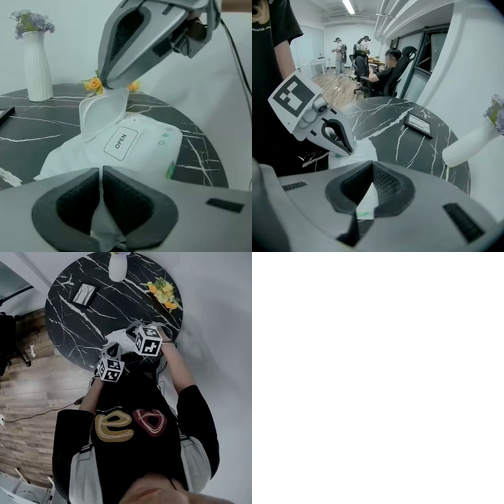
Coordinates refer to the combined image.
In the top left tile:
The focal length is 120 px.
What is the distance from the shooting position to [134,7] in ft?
0.300

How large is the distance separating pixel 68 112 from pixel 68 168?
0.218 m

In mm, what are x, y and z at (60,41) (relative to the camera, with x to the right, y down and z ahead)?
(-351, -479, 487)

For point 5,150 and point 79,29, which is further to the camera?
point 79,29

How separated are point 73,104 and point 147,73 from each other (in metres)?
0.333

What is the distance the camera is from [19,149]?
15.0 centimetres

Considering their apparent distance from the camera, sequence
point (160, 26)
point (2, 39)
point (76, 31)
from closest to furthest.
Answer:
point (160, 26), point (2, 39), point (76, 31)

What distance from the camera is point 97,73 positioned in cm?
43.7

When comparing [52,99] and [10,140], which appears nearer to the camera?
[10,140]

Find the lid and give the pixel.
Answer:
(104,110)

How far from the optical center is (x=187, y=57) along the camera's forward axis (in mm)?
355

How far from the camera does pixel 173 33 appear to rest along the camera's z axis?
0.097 m

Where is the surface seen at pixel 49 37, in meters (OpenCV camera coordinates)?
(-0.391, -0.473, 0.434)

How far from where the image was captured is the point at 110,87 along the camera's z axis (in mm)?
117

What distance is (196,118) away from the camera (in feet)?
1.363

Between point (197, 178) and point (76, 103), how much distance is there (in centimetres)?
35.6

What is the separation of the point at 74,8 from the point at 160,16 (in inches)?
30.15

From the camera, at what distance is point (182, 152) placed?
0.210 metres
